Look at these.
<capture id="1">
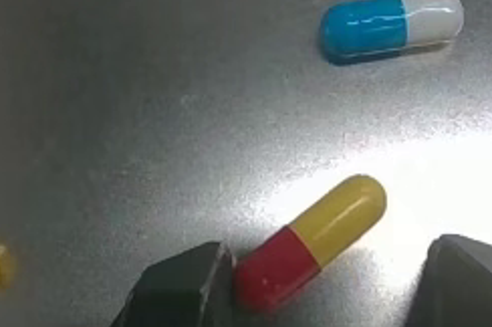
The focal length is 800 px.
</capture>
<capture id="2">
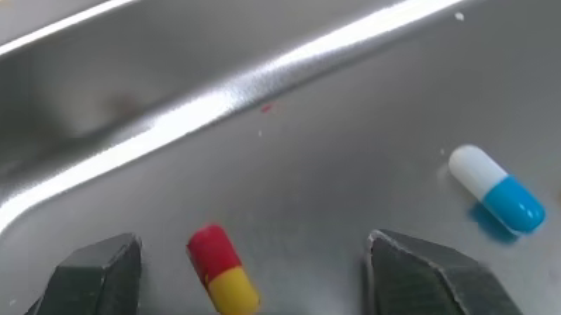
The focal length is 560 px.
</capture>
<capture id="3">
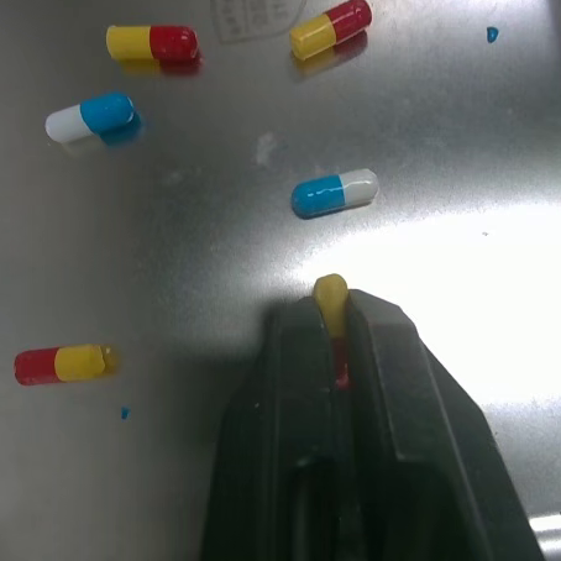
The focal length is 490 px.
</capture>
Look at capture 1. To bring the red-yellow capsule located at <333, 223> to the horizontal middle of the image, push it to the left.
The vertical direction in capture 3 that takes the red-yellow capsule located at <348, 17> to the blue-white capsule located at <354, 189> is down.
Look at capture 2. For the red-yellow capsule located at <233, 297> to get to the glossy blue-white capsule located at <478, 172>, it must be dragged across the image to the right.
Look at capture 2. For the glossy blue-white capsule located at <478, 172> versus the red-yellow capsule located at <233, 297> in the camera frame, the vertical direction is up.
